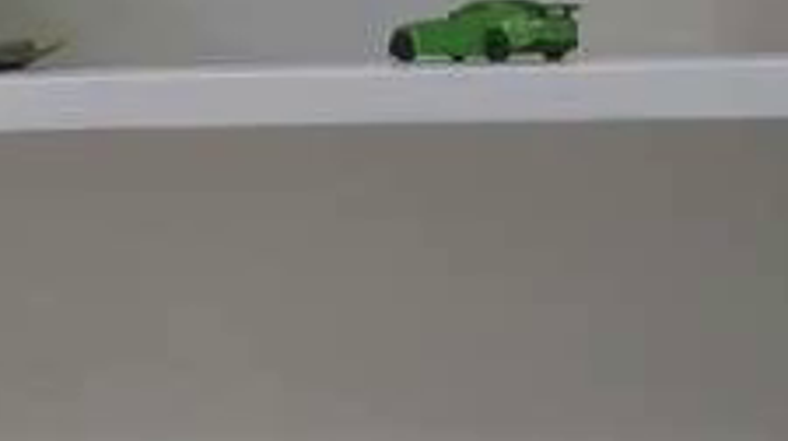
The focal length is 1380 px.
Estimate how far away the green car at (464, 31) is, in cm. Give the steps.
True span ~ 7.9 cm
Edges: (390, 31), (579, 31)
Span in the image = 579 - 390 = 189 px
Distance from the camera = focal length * true span / span in the image = 1380 * 7.9 / 189 = 57.7 cm
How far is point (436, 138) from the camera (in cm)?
70.9
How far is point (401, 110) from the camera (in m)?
0.47
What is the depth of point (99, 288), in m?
0.74
